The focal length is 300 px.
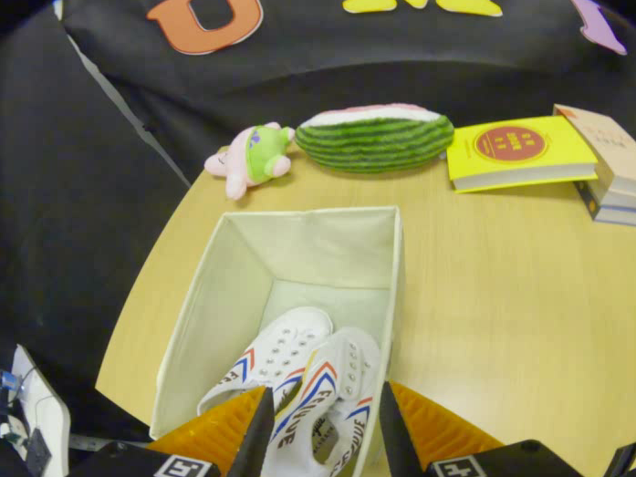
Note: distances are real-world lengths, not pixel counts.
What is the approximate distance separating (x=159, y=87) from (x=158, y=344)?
0.97 m

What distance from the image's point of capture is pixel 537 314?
17.8cm

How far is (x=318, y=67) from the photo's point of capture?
640 millimetres

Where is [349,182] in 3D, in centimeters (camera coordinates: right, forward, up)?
(3.6, 34.2, 7.5)

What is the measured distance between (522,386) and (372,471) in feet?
0.42

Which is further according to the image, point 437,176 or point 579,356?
point 437,176

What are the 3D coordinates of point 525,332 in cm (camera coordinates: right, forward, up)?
(15.4, 17.3, -7.4)

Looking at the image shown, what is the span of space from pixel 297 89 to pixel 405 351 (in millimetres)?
768

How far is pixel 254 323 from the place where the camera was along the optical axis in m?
0.24

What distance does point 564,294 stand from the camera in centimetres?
18.1

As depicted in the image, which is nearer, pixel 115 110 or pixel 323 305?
pixel 323 305

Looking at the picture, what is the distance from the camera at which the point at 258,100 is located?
2.544 ft

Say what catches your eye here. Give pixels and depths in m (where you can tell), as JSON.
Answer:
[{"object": "bench", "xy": [539, 324], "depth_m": 0.172}, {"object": "open fabric box", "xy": [211, 305]}, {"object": "storage box", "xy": [284, 251]}]

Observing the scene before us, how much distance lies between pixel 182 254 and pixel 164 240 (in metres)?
0.07

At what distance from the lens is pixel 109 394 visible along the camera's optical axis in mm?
245

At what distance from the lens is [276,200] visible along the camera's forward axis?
0.36m

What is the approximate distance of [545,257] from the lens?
20.7 cm

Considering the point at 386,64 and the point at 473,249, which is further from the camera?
the point at 386,64
